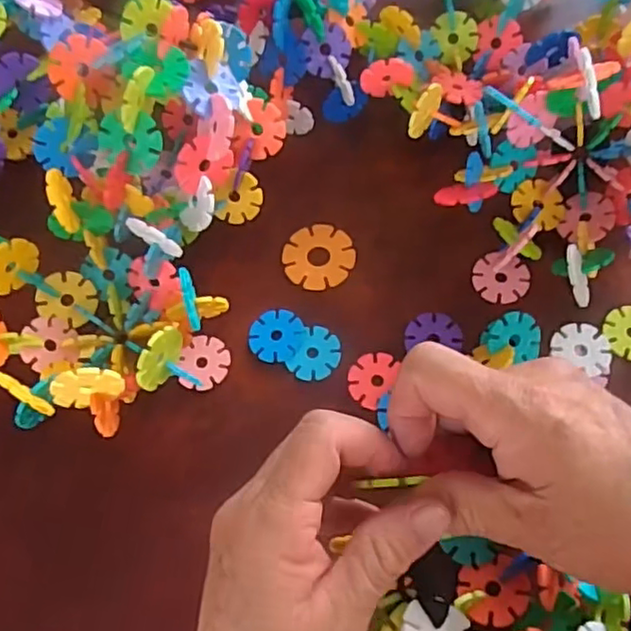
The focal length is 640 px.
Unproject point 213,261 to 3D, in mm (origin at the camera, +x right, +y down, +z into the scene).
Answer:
(-64, -34, 402)

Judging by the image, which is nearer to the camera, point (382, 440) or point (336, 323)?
point (382, 440)

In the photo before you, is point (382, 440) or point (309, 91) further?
point (309, 91)

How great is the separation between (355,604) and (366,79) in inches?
11.71

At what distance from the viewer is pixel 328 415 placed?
22.2cm

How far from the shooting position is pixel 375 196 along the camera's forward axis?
1.340ft

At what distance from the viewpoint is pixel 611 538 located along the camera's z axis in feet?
0.631

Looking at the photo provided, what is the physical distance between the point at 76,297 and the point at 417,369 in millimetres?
223

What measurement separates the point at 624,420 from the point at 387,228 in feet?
0.726

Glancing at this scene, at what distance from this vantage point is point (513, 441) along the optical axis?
7.88 inches

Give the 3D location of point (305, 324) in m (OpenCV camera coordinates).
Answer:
(-0.006, 0.005, 0.372)

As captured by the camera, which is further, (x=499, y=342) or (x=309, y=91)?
(x=309, y=91)

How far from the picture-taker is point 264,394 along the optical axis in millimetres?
361

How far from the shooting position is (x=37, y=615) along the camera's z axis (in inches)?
12.73

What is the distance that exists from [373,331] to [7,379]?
0.193m

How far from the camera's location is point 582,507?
0.635 feet

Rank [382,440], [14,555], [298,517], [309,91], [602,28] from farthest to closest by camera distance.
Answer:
[309,91], [602,28], [14,555], [382,440], [298,517]

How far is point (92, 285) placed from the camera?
1.194 ft

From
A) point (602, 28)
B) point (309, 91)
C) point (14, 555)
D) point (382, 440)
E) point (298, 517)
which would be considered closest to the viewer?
point (298, 517)

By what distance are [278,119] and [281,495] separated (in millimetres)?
221

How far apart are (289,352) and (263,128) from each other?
12.6 cm

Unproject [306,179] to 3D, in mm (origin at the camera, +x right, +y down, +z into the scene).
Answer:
(-6, -89, 419)

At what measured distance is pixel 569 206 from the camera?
37.5 centimetres
